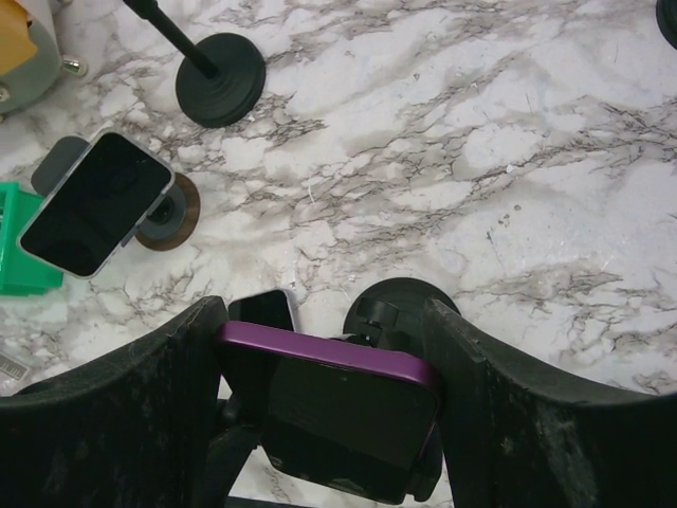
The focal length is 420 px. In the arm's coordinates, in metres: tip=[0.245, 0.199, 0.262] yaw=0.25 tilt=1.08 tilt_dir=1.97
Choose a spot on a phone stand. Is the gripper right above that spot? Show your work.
Phone stand: at (222, 71)
Going straight down, the gripper lands at: (383, 321)
Offset right in the image ≈ -0.195 m
Offset up in the image ≈ 0.285 m
Image right, in the arm's axes = (cos(yaw), sin(yaw)) = (cos(0.25), sin(0.25)) = (0.969, 0.247)
Image up, in the arm's axes = (-sin(yaw), cos(yaw)) = (-0.247, 0.969)
Move = offset right × image right + offset up × image up = -0.195 × (0.969, 0.247) + 0.285 × (-0.247, 0.969) = (-0.259, 0.228) m
Target = tip + move = (0.245, 0.199) + (-0.259, 0.228) = (-0.014, 0.427) m
Distance to move = √((-0.259)² + 0.228²) = 0.345 m
Lined up (within 0.02 m)? 0.345 ≥ 0.02, so no
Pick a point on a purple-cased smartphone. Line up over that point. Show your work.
Purple-cased smartphone: at (344, 412)
Going straight down, the gripper lands at: (383, 321)
Offset right in the image ≈ 0.004 m
Offset up in the image ≈ -0.035 m
Image right, in the arm's axes = (cos(yaw), sin(yaw)) = (cos(0.25), sin(0.25)) = (0.969, 0.247)
Image up, in the arm's axes = (-sin(yaw), cos(yaw)) = (-0.247, 0.969)
Move = offset right × image right + offset up × image up = 0.004 × (0.969, 0.247) + (-0.035) × (-0.247, 0.969) = (0.013, -0.033) m
Target = tip + move = (0.245, 0.199) + (0.013, -0.033) = (0.258, 0.166) m
Distance to move = √(0.013² + (-0.033)²) = 0.035 m
Lined up to begin with (within 0.02 m)? 0.035 ≥ 0.02, so no
